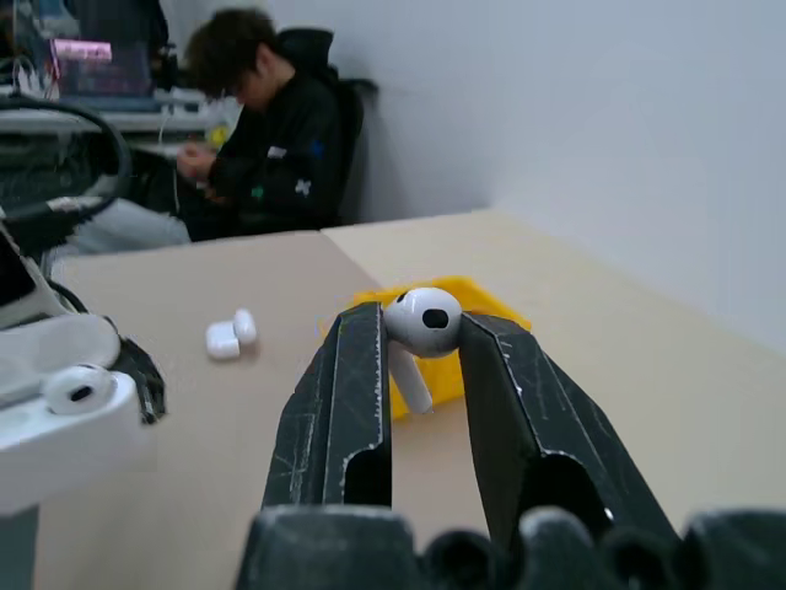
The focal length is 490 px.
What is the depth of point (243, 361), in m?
0.50
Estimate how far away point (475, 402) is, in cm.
8.3
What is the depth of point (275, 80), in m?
1.25
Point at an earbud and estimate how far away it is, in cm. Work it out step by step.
Position in the image: (82, 387)
Endpoints: (73, 366), (84, 411)
Size in the image = sqrt((84 - 73)^2 + (411 - 366)^2) = 46 px
Real size ≈ 1.3 cm
Depth = focal length * real size / size in the image = 490 * 1.3 / 46 = 13.8 cm
